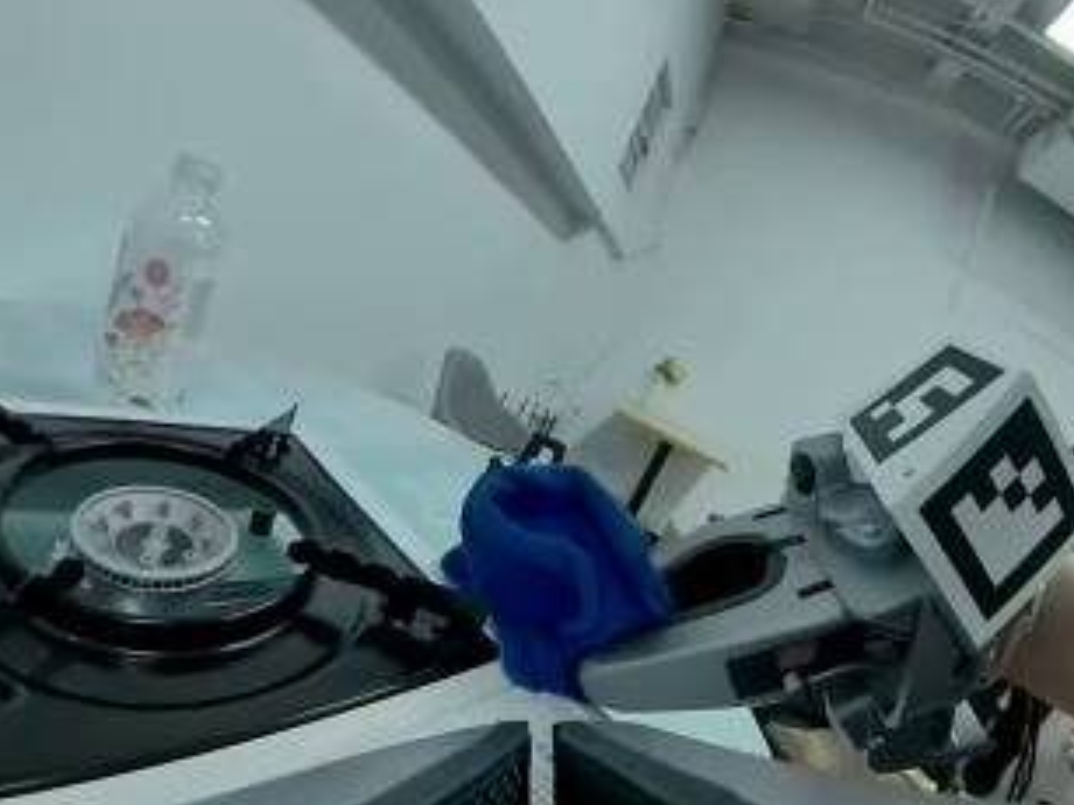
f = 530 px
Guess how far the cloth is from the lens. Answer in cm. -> 18.4 cm.
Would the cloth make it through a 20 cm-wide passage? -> Yes.
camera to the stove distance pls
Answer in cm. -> 14.8 cm.
